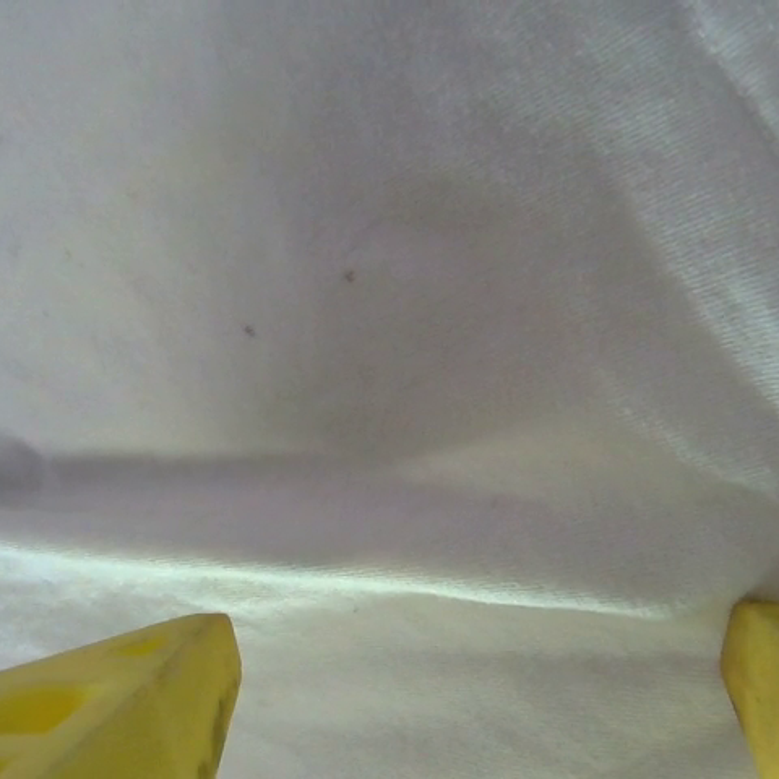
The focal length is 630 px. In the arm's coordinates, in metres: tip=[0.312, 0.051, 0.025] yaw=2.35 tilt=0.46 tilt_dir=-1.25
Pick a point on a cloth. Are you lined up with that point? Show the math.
Cloth: at (451, 341)
Where the gripper would land: (518, 588)
Error right in the image ≈ -0.011 m
Error up in the image ≈ 0.042 m
Image right, in the arm's axes = (cos(yaw), sin(yaw)) = (cos(2.35), sin(2.35)) = (-0.703, 0.711)
Image up, in the arm's axes = (-sin(yaw), cos(yaw)) = (-0.711, -0.703)
Move = error right × image right + error up × image up = -0.011 × (-0.703, 0.711) + 0.042 × (-0.711, -0.703) = (-0.022, -0.037) m
Goal = tip + move = (0.312, 0.051) + (-0.022, -0.037) = (0.290, 0.014) m
Length of the move = √((-0.022)² + (-0.037)²) = 0.043 m
Lined up (within 0.02 m)? 0.043 ≥ 0.02, so no
